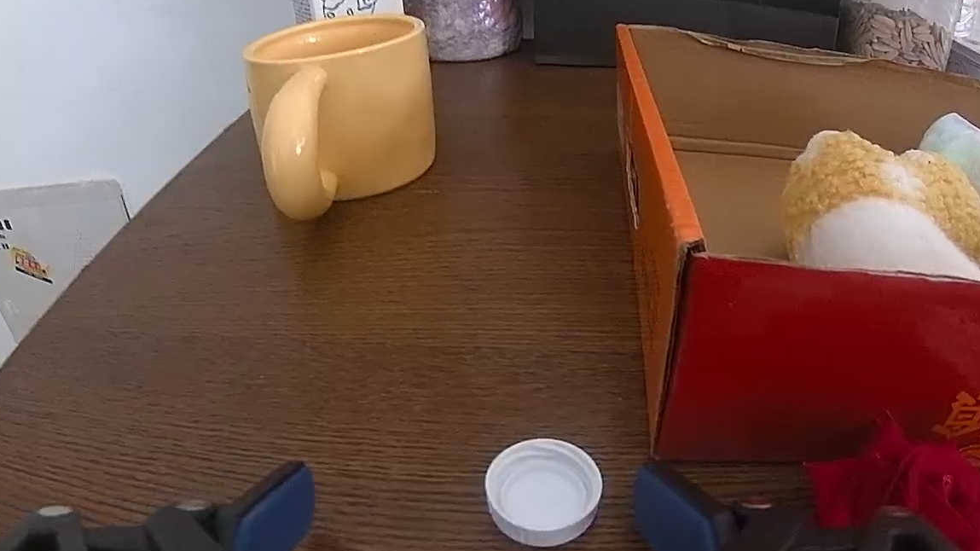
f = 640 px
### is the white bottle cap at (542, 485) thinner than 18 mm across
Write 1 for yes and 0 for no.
0

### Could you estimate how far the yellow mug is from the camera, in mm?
277

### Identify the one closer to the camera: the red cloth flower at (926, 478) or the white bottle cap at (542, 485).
red cloth flower

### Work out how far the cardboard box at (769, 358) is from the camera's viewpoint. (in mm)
139

